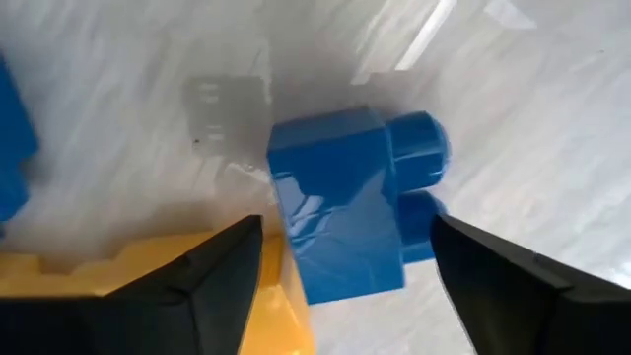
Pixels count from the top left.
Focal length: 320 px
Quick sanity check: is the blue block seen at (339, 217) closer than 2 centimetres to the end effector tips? Yep.
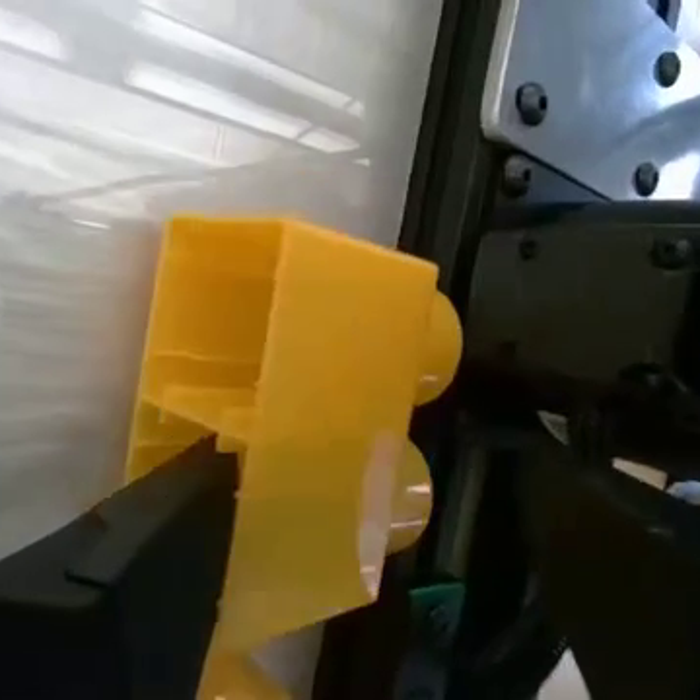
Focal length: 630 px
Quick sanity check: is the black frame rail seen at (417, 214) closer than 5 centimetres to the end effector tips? Nope.
